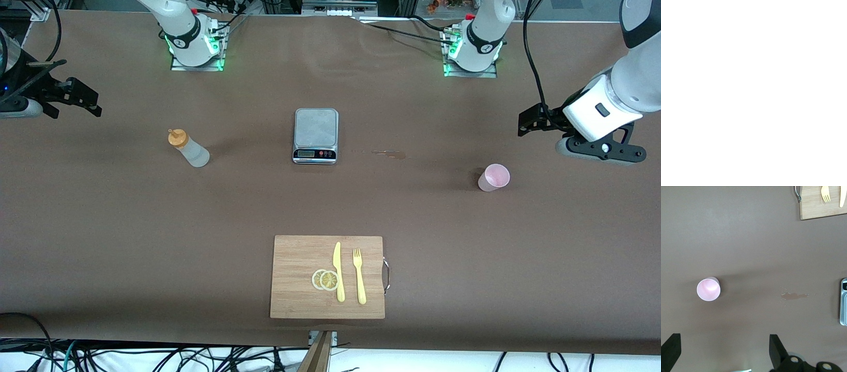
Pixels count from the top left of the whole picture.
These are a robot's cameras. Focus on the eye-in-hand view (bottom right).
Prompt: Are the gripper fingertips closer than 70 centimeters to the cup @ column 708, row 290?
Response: Yes.

